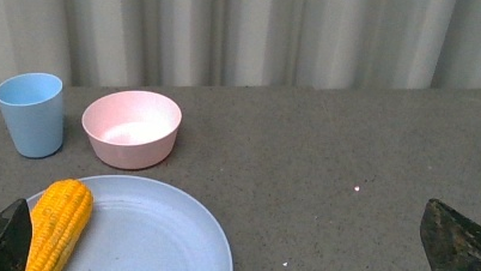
> how far ahead along the gripper direction is the corn near column 55, row 242
0.216 m
> Could you tell me how far to the left or right the corn near column 55, row 242 is from the fingers?
Left by 0.113 m
> Give the vertical distance between the gripper's pointing direction and the corn near column 55, row 242 in the hand-mounted camera view.
Down by 0.235 m
